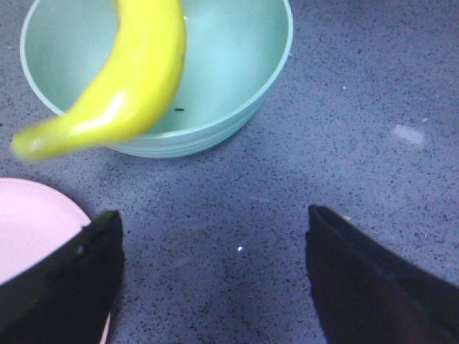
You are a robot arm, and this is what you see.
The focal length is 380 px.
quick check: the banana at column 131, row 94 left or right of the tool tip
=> Left
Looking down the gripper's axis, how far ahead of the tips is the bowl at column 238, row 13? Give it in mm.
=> 251 mm
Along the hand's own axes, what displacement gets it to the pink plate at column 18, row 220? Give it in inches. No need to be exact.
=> 6 in to the left, 3 in down, 6 in forward
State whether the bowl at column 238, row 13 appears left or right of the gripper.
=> Right
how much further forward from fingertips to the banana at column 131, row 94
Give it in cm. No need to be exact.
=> 8 cm
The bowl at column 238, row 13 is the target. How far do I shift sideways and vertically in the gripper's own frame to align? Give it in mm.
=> 26 mm to the right, 62 mm up
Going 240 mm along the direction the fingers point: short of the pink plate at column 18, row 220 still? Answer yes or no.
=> No
